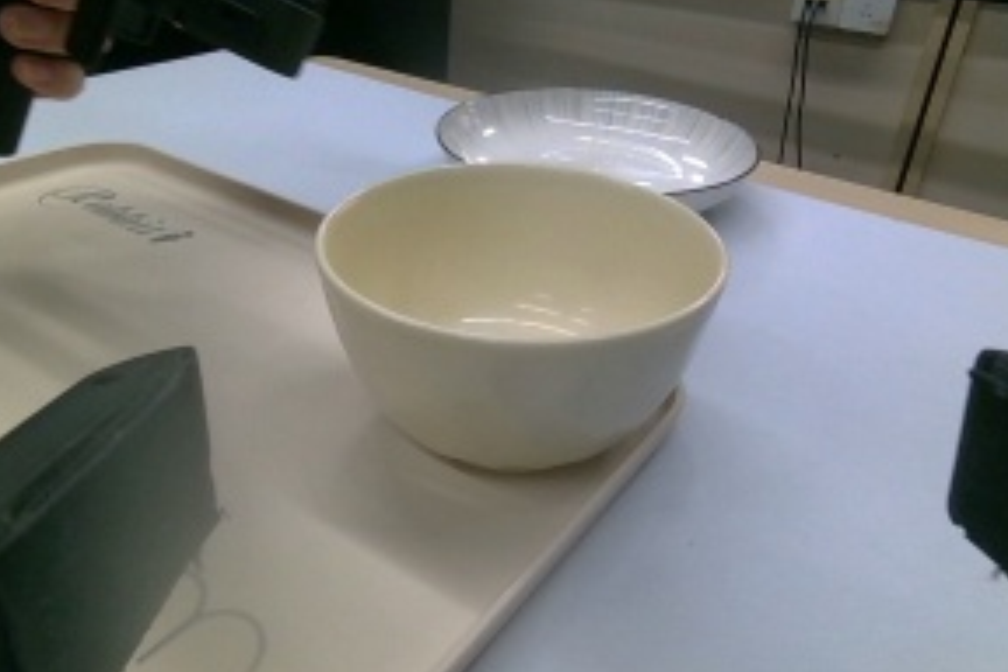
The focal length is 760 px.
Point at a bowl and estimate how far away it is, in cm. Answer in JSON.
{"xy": [523, 278], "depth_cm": 29.6}
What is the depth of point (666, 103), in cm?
49.1
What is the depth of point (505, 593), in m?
0.185
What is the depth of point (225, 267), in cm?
33.6
